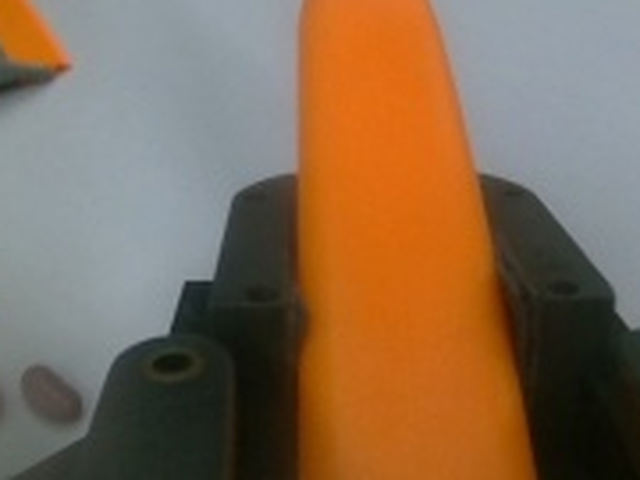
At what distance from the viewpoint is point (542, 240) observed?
0.283ft

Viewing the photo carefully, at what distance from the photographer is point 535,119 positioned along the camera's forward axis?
0.20 m

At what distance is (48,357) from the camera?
0.530ft

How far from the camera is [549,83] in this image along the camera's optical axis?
0.703 feet

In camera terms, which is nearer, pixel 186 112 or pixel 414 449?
pixel 414 449

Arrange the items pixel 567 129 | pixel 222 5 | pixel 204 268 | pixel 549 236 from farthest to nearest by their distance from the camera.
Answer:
pixel 222 5, pixel 567 129, pixel 204 268, pixel 549 236

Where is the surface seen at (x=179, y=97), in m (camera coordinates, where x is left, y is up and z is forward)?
(0.039, 0.040, 0.213)

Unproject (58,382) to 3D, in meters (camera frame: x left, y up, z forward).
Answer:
(0.053, -0.028, 0.156)

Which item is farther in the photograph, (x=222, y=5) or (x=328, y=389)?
(x=222, y=5)

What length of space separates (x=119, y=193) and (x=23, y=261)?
0.03 meters

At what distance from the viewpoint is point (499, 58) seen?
0.22 meters

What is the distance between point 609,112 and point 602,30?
0.04m

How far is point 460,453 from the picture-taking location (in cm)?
6.9

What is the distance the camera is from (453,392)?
0.241 ft

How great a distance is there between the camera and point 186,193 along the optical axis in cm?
19.1

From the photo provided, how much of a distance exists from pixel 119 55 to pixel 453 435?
185mm

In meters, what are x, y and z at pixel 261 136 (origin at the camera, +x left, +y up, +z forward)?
(0.016, 0.027, 0.203)

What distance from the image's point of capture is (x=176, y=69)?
0.22 meters

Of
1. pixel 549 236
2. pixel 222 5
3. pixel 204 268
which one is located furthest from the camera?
pixel 222 5

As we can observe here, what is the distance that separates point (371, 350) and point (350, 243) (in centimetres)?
1.2

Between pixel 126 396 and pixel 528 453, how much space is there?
0.119 ft

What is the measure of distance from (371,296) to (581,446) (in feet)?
0.08
